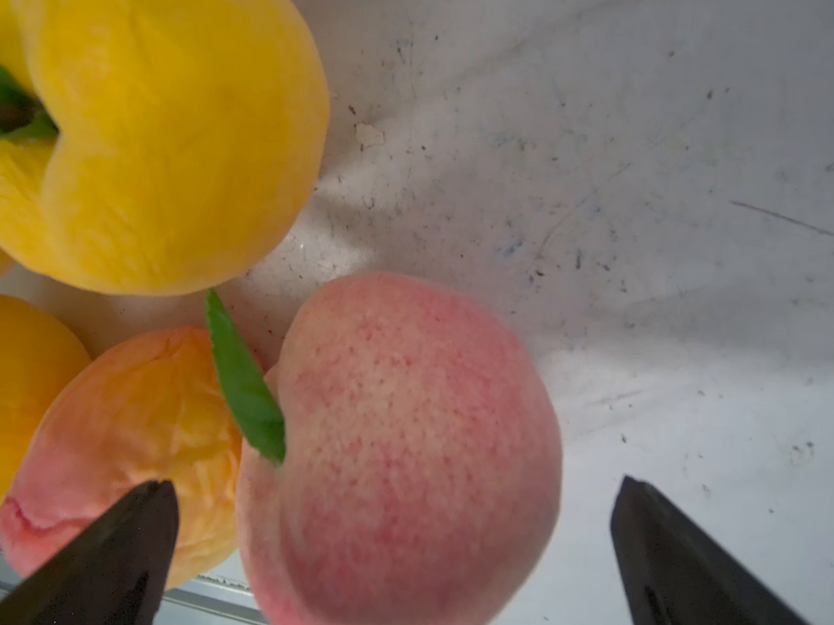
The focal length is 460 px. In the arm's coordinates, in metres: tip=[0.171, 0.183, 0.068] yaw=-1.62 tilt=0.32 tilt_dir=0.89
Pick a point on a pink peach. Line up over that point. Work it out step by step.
Pink peach: at (418, 402)
Going straight down, the gripper lands at: (399, 507)
Error right in the picture ≈ 0.005 m
Error up in the picture ≈ 0.027 m
Picture right, in the arm's axes = (cos(yaw), sin(yaw)) = (cos(-1.62), sin(-1.62)) = (-0.049, -0.999)
Picture up, in the arm's axes = (-sin(yaw), cos(yaw)) = (0.999, -0.049)
Move = error right · picture right + error up · picture up = 0.005 · (-0.049, -0.999) + 0.027 · (0.999, -0.049) = (0.027, -0.006) m
New position = tip + move = (0.171, 0.183) + (0.027, -0.006) = (0.198, 0.177) m
Length of the move = √(0.027² + (-0.006)²) = 0.028 m
Lined up to begin with (within 0.02 m)? 0.028 ≥ 0.02, so no
